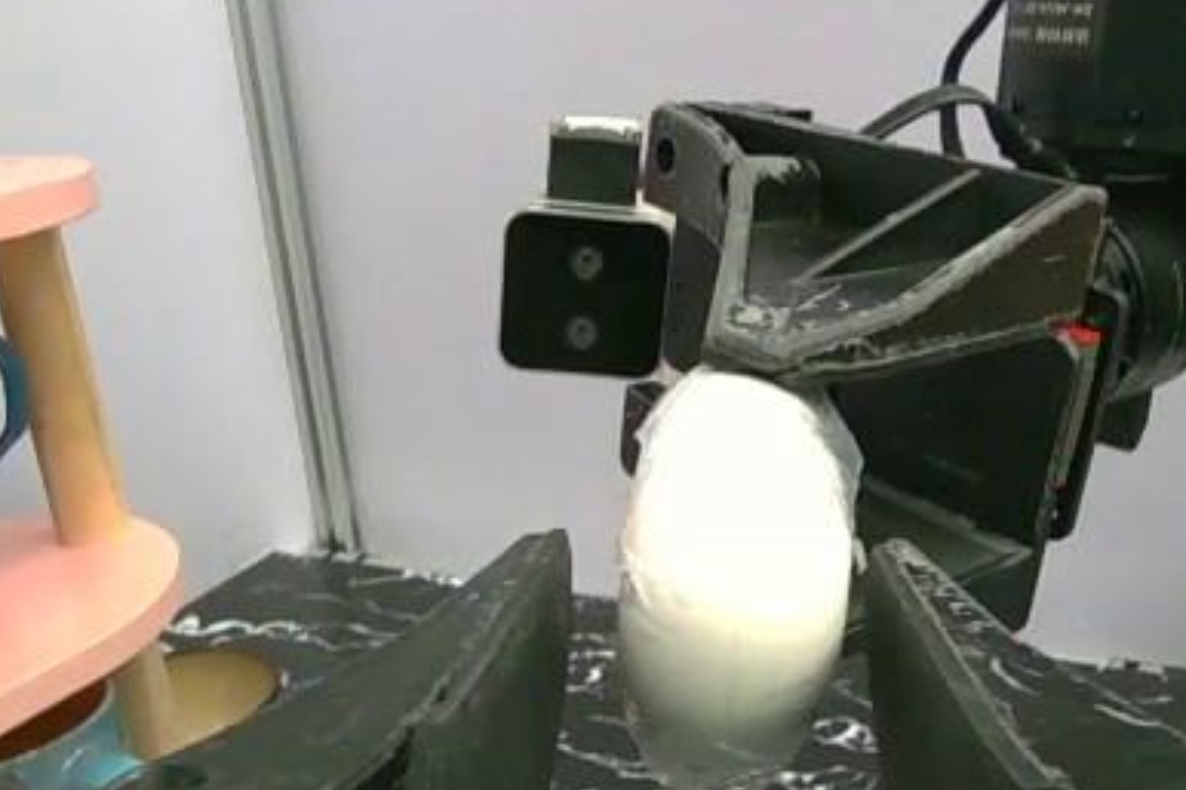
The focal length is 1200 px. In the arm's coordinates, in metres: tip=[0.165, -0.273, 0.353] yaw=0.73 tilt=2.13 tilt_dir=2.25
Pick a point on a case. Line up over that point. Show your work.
Case: at (732, 545)
Where the gripper would land: (714, 572)
Error right in the image ≈ 0.003 m
Error up in the image ≈ -0.024 m (measured parallel to the ground, though from here the point appears above the landing spot)
Image right, in the arm's axes = (cos(yaw), sin(yaw)) = (cos(0.73), sin(0.73)) = (0.745, 0.667)
Image up, in the arm's axes = (-sin(yaw), cos(yaw)) = (-0.667, 0.745)
Move = error right × image right + error up × image up = 0.003 × (0.745, 0.667) + (-0.024) × (-0.667, 0.745) = (0.018, -0.016) m
Goal = tip + move = (0.165, -0.273) + (0.018, -0.016) = (0.183, -0.289) m
Distance to move = √(0.018² + (-0.016)²) = 0.024 m
Lined up before the move (within 0.02 m)? 0.024 ≥ 0.02, so no
